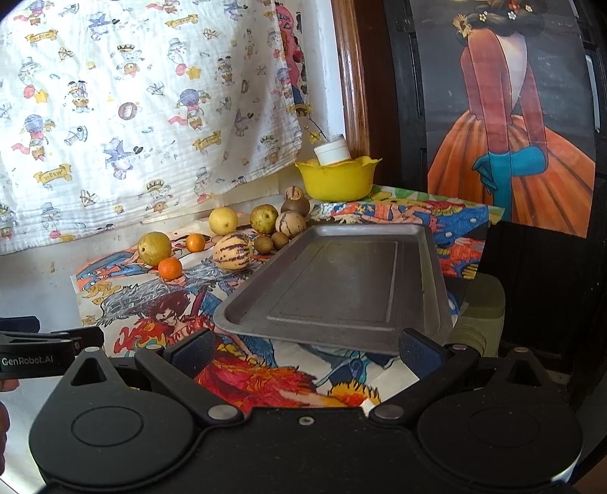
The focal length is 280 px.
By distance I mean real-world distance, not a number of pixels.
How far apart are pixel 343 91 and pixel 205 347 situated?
829 millimetres

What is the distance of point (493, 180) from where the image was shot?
727mm

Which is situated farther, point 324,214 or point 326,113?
point 326,113

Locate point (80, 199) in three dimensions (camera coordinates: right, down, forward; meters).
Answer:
(-0.375, -0.104, 0.352)

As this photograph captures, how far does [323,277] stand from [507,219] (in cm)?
76.5

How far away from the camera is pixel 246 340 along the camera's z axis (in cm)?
23.4

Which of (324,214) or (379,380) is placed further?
(324,214)

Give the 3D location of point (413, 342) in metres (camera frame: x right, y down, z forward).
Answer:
(0.043, 0.032, 0.105)

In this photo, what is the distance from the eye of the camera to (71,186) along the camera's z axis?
0.336m

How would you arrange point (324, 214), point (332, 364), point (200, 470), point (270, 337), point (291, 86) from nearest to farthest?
point (200, 470)
point (332, 364)
point (270, 337)
point (324, 214)
point (291, 86)

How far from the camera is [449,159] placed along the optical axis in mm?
801

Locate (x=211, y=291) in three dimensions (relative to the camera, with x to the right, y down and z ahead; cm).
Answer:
(-10.4, 3.2, 30.1)

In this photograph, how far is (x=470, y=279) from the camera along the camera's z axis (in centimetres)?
27.9

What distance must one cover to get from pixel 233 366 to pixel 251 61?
0.659 meters

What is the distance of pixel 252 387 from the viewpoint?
179 millimetres

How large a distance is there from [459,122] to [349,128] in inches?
14.39

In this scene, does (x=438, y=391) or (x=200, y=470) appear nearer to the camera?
(x=200, y=470)

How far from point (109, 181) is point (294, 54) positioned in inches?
23.51

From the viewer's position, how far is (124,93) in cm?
35.2

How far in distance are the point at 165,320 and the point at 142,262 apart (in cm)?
23.5

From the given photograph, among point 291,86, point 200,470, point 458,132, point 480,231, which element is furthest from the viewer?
point 458,132

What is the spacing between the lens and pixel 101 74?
0.313 meters

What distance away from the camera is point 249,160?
24.31 inches
